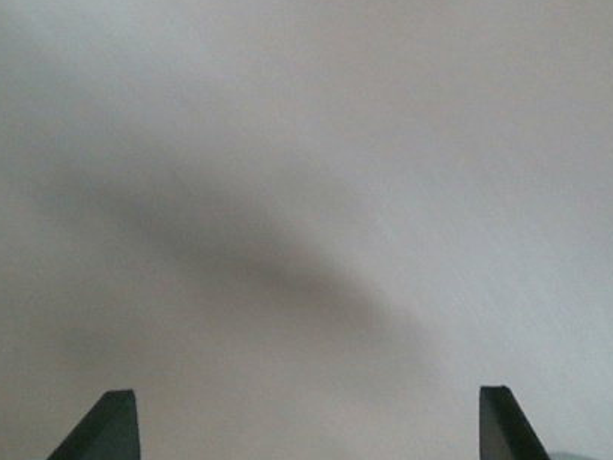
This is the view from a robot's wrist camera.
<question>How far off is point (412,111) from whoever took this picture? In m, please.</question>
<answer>0.247 m</answer>
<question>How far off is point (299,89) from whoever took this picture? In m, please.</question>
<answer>0.249 m</answer>
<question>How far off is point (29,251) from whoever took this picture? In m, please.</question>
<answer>0.255 m</answer>
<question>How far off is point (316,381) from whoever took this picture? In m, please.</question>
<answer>0.250 m</answer>
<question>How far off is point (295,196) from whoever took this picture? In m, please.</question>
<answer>0.250 m</answer>
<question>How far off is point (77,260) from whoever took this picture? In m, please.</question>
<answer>0.255 m</answer>
